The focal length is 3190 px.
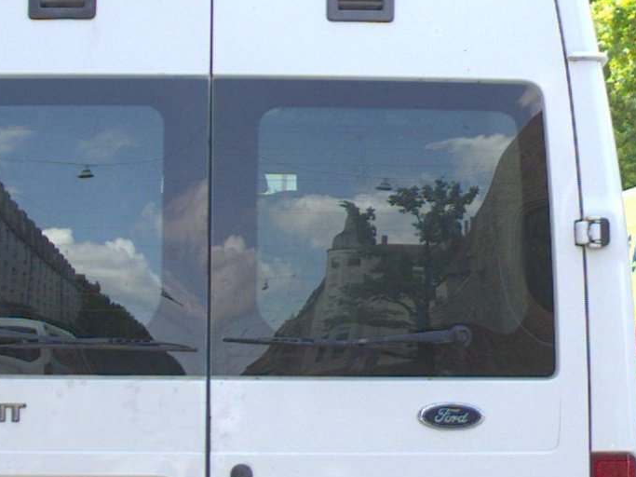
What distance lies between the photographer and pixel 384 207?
30.8 feet

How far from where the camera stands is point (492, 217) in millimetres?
9236

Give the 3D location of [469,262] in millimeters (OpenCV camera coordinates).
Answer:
(443, 69, 9323)

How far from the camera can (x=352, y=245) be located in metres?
9.23

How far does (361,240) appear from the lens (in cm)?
935

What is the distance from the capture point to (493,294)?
932 centimetres

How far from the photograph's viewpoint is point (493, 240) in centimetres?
933

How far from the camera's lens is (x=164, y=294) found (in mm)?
9268

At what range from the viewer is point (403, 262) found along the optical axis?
9.37 m

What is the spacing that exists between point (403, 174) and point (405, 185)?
2.0 inches

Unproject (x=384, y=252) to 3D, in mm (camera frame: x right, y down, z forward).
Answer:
(192, 39, 9294)

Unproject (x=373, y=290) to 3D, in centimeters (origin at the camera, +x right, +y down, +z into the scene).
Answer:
(16, 15, 922)

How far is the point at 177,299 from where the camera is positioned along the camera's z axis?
9.20 meters
